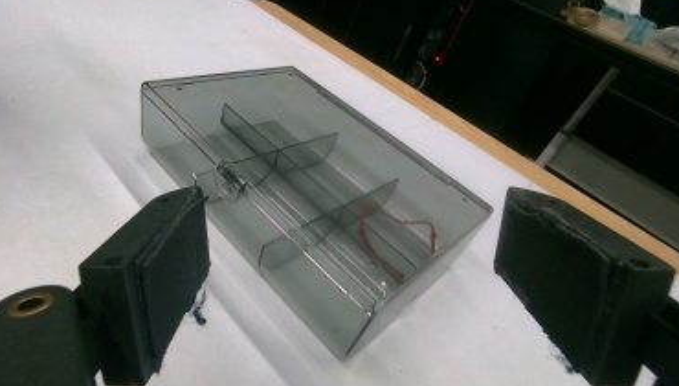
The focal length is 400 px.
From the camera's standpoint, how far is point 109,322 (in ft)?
0.209

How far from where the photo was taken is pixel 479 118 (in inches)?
69.37

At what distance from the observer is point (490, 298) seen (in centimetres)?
25.1

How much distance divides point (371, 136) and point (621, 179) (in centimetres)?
153.6

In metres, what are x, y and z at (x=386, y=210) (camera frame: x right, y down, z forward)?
(0.032, 0.012, 0.279)

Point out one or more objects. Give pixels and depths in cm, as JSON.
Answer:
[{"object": "box", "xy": [300, 206], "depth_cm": 25.1}]

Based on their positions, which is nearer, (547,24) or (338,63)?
(338,63)

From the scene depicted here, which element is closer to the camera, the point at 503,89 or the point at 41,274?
the point at 41,274

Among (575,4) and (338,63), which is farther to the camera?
(575,4)

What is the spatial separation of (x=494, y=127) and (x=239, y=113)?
156.6 cm

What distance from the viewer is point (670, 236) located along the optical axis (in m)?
1.425

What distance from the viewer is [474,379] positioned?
0.201m

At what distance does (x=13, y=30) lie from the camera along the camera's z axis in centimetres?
31.5

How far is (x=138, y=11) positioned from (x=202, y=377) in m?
0.409

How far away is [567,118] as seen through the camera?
149.6 centimetres

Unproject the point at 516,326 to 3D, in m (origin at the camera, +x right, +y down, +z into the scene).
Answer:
(0.105, 0.079, 0.240)

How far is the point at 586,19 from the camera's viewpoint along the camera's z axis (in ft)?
3.466

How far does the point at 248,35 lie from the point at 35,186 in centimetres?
32.2
